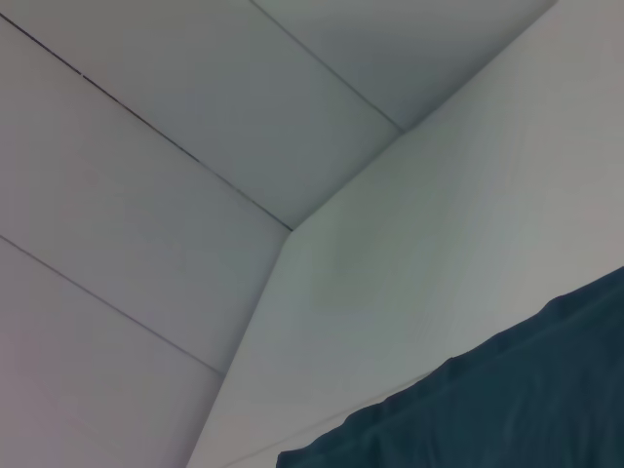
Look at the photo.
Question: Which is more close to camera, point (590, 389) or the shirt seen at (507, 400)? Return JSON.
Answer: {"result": "point (590, 389)"}

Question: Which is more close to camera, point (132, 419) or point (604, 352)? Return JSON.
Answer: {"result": "point (604, 352)"}

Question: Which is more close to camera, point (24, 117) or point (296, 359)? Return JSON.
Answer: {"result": "point (296, 359)"}

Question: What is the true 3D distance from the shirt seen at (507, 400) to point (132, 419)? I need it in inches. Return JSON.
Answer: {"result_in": 28.9}

